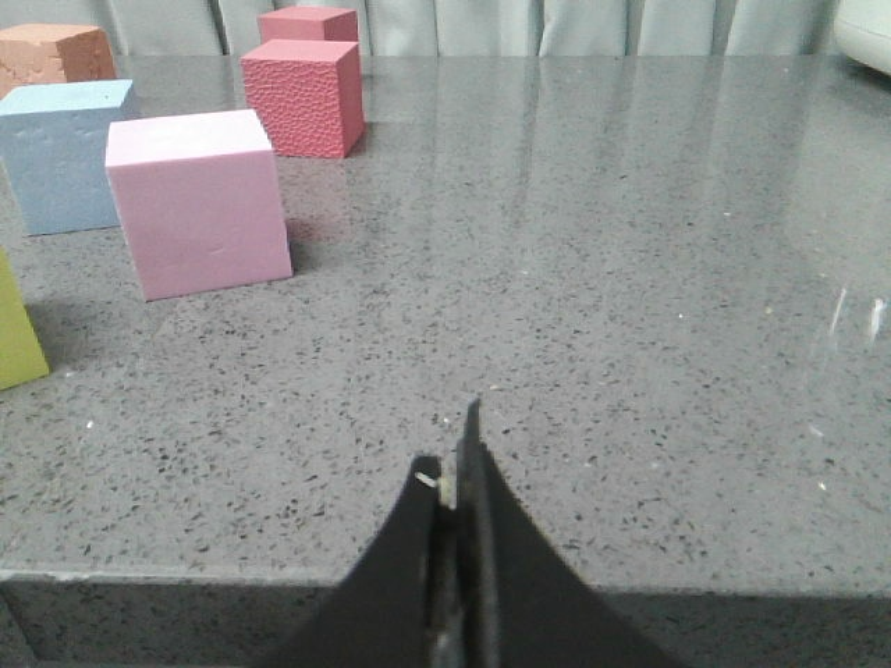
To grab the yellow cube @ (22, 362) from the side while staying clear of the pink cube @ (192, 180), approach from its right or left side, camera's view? left
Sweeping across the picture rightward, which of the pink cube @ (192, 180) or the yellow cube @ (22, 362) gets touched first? the yellow cube
